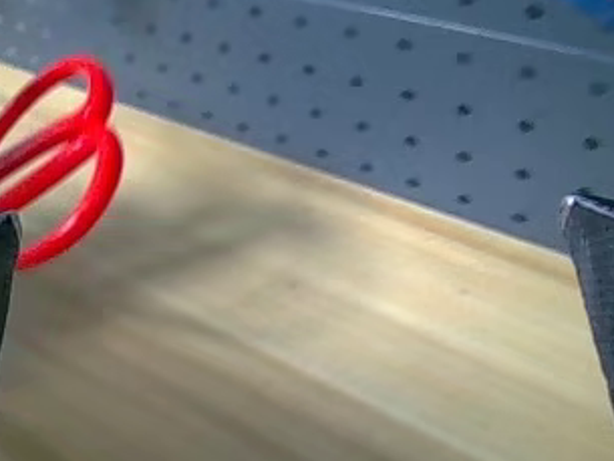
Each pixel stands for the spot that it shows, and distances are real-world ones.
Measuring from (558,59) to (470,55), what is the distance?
33mm

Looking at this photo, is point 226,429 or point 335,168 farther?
point 335,168

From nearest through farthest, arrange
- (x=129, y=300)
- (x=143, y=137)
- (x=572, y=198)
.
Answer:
(x=572, y=198)
(x=129, y=300)
(x=143, y=137)

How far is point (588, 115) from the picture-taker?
0.956ft

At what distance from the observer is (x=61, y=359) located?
1.113 feet

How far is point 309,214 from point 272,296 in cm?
5.1

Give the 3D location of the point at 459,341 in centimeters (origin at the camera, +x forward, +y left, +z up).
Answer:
(31.6, -5.8, -4.2)

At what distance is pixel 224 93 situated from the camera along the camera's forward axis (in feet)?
1.32

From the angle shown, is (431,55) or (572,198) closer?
(572,198)

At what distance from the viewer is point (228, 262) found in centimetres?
36.5

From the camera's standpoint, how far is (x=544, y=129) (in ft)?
1.01

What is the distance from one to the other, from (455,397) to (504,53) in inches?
4.97

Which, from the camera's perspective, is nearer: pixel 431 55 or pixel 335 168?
pixel 431 55

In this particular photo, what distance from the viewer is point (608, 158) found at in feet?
0.98

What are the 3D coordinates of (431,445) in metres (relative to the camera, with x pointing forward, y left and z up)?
(0.288, -0.043, -0.075)

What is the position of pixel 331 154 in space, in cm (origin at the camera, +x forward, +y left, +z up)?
(38.6, -1.1, 3.7)

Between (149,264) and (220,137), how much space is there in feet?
0.30

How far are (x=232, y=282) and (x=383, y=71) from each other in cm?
11.3

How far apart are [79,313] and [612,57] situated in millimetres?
241

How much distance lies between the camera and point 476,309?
32.6 cm

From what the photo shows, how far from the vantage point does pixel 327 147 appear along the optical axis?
385mm

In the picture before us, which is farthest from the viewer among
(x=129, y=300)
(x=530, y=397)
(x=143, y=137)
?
(x=143, y=137)

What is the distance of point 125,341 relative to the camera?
1.118ft
